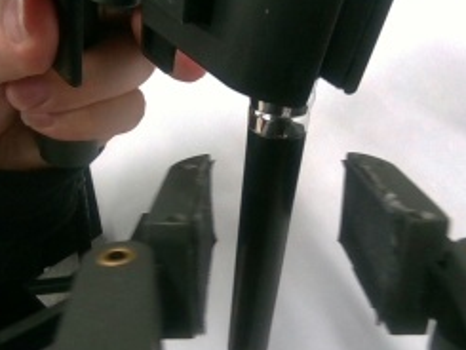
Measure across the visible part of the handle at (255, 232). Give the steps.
Actual span ≈ 1.2 cm
Edges: (237, 231), (287, 236)
Apparent span = √((287 − 237)² + (236 − 231)²) = 50 px
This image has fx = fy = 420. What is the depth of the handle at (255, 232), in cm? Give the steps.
Distance from the camera = focal length × actual span ÷ apparent span = 420 × 1.2 ÷ 50 = 10.1 cm
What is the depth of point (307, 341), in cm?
17.8
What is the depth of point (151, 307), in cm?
6.4
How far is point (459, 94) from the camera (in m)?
0.211
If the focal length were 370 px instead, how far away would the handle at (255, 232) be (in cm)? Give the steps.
Distance from the camera = focal length × actual span ÷ apparent span = 370 × 1.2 ÷ 50 = 8.9 cm
